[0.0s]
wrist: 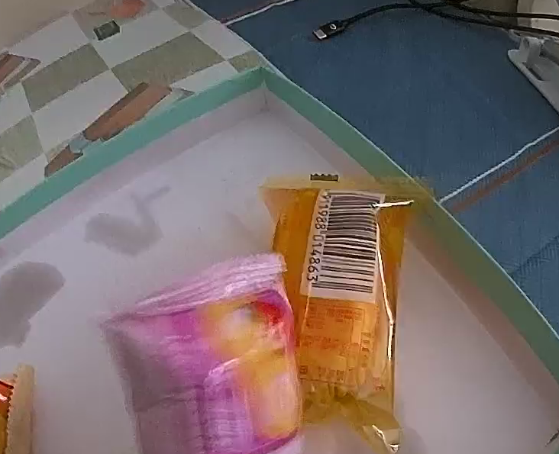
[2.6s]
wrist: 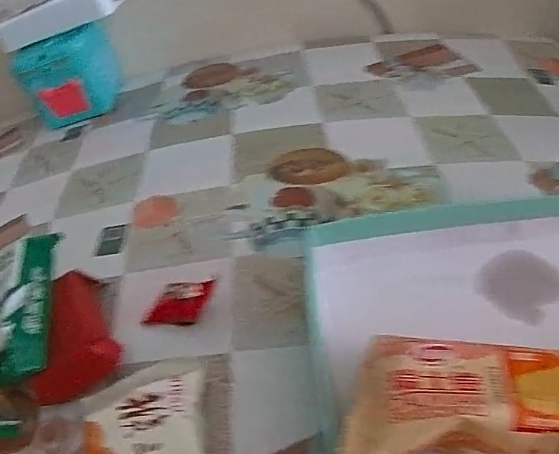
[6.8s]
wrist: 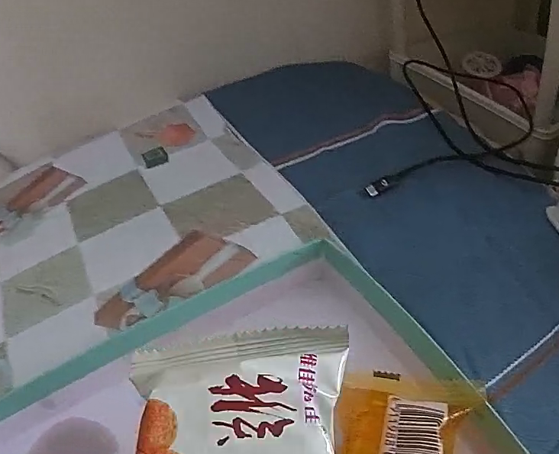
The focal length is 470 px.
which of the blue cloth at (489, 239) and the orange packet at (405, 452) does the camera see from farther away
The blue cloth
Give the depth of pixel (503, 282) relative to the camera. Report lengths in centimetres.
~27.0 centimeters
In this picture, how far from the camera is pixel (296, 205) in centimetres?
~32.7 centimeters
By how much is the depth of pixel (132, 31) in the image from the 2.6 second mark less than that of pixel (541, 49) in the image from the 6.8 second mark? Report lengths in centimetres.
21.7 centimeters
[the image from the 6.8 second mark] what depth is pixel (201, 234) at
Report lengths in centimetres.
~31.3 centimeters
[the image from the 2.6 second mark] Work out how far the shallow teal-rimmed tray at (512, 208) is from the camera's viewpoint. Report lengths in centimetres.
~23.4 centimeters
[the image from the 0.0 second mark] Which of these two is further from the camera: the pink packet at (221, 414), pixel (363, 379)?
Pixel (363, 379)
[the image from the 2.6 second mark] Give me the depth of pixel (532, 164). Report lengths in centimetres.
~29.4 centimeters
